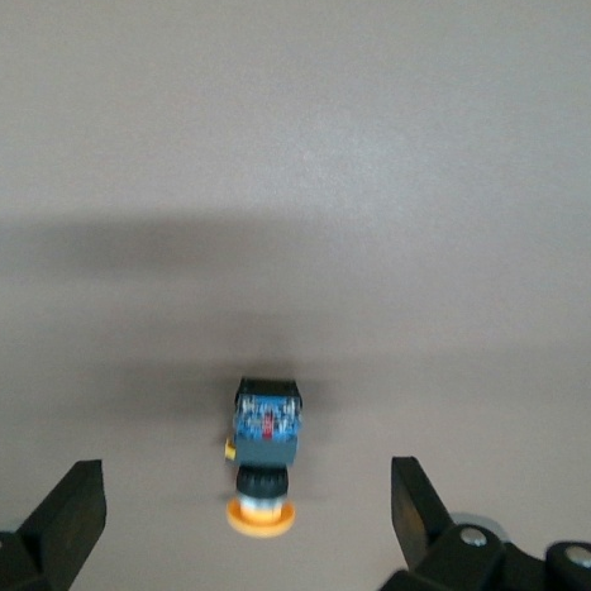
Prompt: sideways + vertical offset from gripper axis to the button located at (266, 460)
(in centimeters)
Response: right 0.4 centimeters and down 3.8 centimeters

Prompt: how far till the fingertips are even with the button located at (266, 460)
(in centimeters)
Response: 8.4 centimeters

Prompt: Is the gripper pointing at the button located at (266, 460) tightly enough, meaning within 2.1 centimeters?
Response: no

